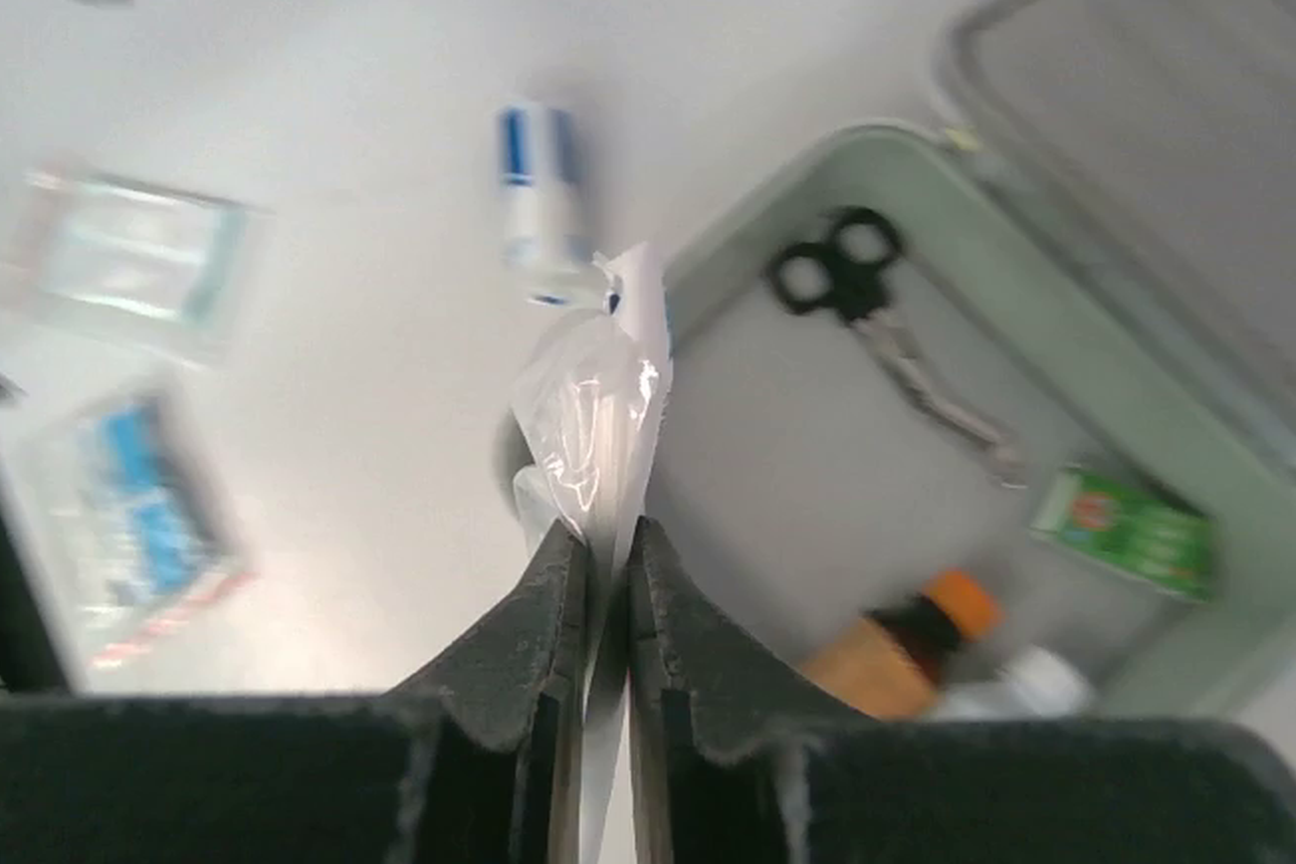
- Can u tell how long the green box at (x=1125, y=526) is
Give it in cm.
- approx. 7.0 cm
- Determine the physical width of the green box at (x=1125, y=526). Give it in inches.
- approx. 1.4 in
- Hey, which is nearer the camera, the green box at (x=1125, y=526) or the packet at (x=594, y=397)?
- the packet
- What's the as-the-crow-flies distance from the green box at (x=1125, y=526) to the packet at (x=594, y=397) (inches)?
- approx. 12.2 in
